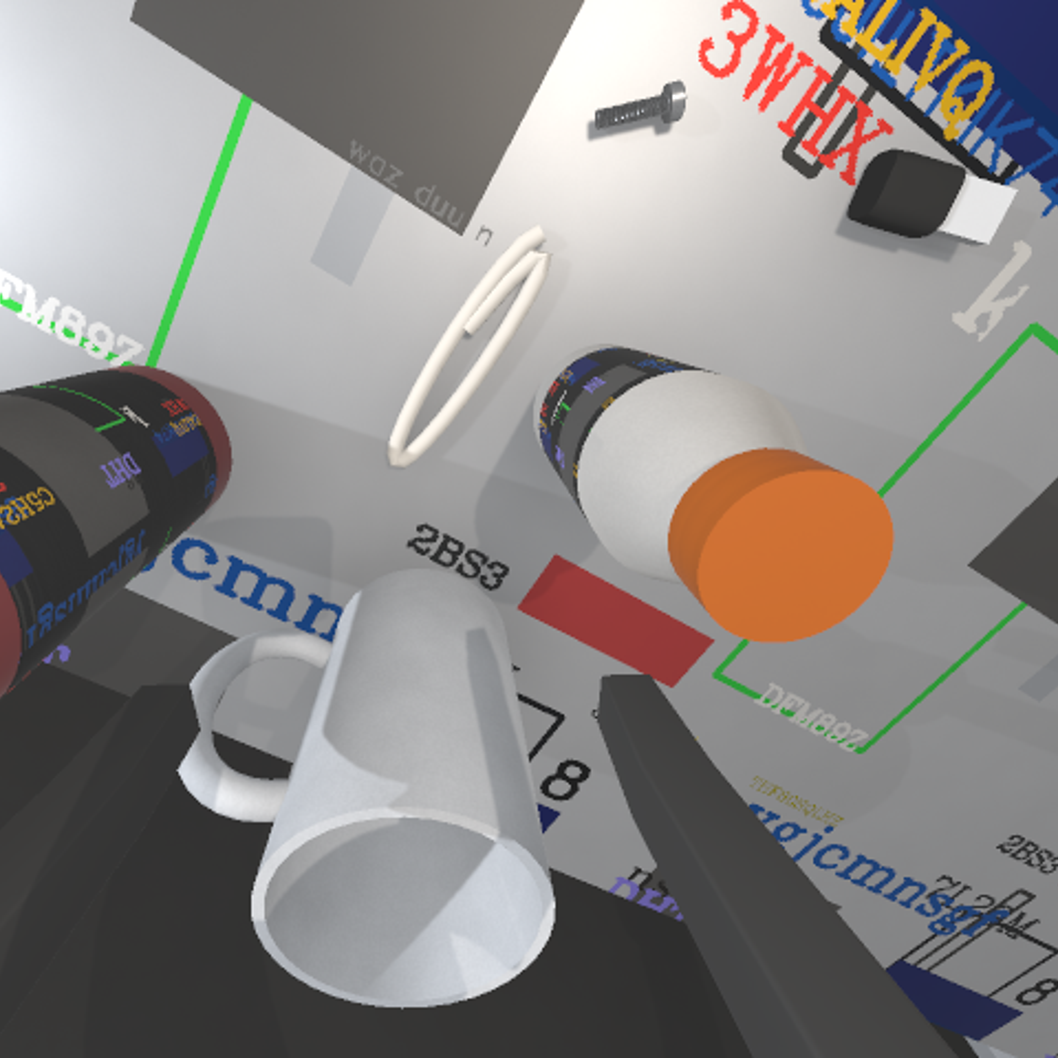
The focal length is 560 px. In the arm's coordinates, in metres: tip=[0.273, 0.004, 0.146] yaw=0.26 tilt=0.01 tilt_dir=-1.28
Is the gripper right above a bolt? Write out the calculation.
Bolt: at (644, 109)
Where the gripper would land: (421, 490)
Gap right in the picture ≈ 0.068 m
Gap up in the picture ≈ 0.115 m
Picture right, in the arm's axes = (cos(yaw), sin(yaw)) = (cos(0.26), sin(0.26)) = (0.966, 0.257)
Picture up, in the arm's axes = (-sin(yaw), cos(yaw)) = (-0.257, 0.966)
Move = gap right × picture right + gap up × picture up = 0.068 × (0.966, 0.257) + 0.115 × (-0.257, 0.966) = (0.036, 0.129) m
New position = tip + move = (0.273, 0.004) + (0.036, 0.129) = (0.309, 0.133) m
Distance to move = √(0.036² + 0.129²) = 0.134 m
Lined up (within 0.02 m)? 0.134 ≥ 0.02, so no
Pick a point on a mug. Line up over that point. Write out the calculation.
Mug: at (393, 754)
Where the gripper would land: (421, 490)
Gap right in the picture ≈ -0.005 m
Gap up in the picture ≈ -0.033 m
Picture right, in the arm's axes = (cos(yaw), sin(yaw)) = (cos(0.26), sin(0.26)) = (0.966, 0.257)
Picture up, in the arm's axes = (-sin(yaw), cos(yaw)) = (-0.257, 0.966)
Move = gap right × picture right + gap up × picture up = -0.005 × (0.966, 0.257) + (-0.033) × (-0.257, 0.966) = (0.004, -0.033) m
New position = tip + move = (0.273, 0.004) + (0.004, -0.033) = (0.277, -0.029) m
Distance to move = √(0.004² + (-0.033)²) = 0.033 m
Lined up to begin with (within 0.02 m)? 0.033 ≥ 0.02, so no
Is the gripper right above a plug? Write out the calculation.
Plug: at (929, 199)
Where the gripper would land: (421, 490)
Gap right in the picture ≈ 0.150 m
Gap up in the picture ≈ 0.090 m
Picture right, in the arm's axes = (cos(yaw), sin(yaw)) = (cos(0.26), sin(0.26)) = (0.966, 0.257)
Picture up, in the arm's axes = (-sin(yaw), cos(yaw)) = (-0.257, 0.966)
Move = gap right × picture right + gap up × picture up = 0.150 × (0.966, 0.257) + 0.090 × (-0.257, 0.966) = (0.122, 0.125) m
New position = tip + move = (0.273, 0.004) + (0.122, 0.125) = (0.395, 0.129) m
Distance to move = √(0.122² + 0.125²) = 0.175 m
Lined up (within 0.02 m)? 0.175 ≥ 0.02, so no
